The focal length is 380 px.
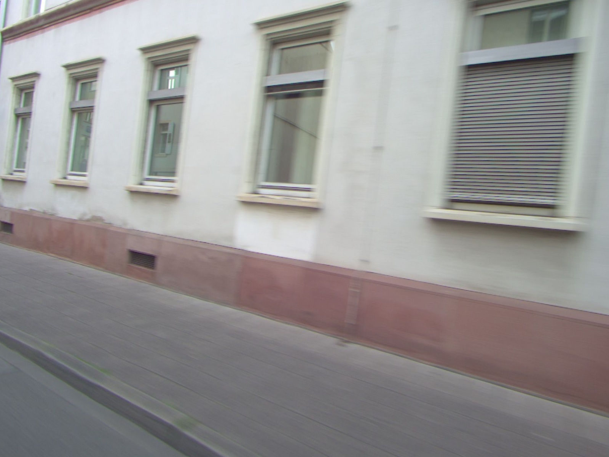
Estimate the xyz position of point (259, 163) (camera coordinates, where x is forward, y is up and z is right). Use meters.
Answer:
(6.04, 0.99, -0.71)

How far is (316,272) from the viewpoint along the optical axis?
5.08 metres

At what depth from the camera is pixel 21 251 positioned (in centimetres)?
940

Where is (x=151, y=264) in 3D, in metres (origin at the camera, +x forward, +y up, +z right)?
(7.12, -0.65, -2.85)

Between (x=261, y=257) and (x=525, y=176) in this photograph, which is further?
(x=261, y=257)

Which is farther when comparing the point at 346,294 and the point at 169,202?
the point at 169,202

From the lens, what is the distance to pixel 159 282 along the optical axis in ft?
22.5

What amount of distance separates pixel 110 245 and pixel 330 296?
5071 mm

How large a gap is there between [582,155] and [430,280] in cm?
194

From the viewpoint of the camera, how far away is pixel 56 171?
926 cm

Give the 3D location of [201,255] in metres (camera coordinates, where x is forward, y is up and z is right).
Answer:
(6.30, -0.44, -1.70)

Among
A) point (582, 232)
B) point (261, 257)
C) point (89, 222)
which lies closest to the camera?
point (582, 232)

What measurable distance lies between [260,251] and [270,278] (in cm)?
48

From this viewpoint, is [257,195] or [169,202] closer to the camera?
[257,195]

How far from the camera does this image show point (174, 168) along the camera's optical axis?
26.4ft

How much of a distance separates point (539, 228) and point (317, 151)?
357 cm

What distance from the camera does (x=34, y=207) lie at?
32.0 ft

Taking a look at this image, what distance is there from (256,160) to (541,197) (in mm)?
3968

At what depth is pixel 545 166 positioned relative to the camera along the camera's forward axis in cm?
387

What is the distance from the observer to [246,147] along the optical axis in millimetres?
6019

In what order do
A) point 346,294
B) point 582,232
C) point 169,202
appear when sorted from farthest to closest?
point 169,202
point 346,294
point 582,232

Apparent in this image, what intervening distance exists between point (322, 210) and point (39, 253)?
772 cm

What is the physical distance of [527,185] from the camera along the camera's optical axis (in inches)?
155
